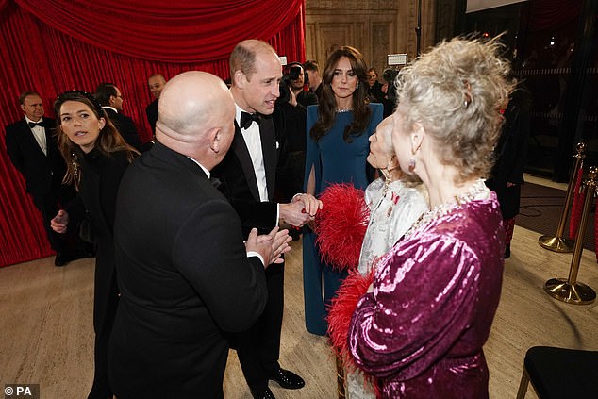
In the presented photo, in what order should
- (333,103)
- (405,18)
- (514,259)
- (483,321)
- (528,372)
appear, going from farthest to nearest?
(405,18), (514,259), (333,103), (528,372), (483,321)

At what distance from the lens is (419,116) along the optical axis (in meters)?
0.97

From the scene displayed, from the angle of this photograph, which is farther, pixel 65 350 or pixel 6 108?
pixel 6 108

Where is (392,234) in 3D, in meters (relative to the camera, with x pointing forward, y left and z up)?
(1.56, -0.40, -0.15)

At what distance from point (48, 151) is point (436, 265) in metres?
4.67

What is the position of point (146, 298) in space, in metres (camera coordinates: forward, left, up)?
(1.28, 0.53, -0.34)

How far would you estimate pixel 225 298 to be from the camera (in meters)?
1.15

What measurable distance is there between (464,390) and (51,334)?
135 inches

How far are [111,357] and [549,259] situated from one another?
167 inches

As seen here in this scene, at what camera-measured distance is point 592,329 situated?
286 centimetres

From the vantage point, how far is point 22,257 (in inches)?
184

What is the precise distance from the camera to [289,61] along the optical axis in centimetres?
603

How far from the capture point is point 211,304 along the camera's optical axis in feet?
3.84

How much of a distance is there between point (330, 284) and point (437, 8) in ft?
26.4

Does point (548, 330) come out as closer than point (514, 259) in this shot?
Yes

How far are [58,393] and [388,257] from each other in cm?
268

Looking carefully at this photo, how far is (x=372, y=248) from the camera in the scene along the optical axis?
5.48ft

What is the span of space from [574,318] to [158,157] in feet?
11.2

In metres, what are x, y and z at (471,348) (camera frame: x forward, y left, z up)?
(1.07, -0.50, -0.43)

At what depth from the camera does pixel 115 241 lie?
1.37 metres

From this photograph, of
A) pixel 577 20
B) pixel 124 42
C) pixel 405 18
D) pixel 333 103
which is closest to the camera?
pixel 333 103

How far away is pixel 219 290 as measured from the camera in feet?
3.72
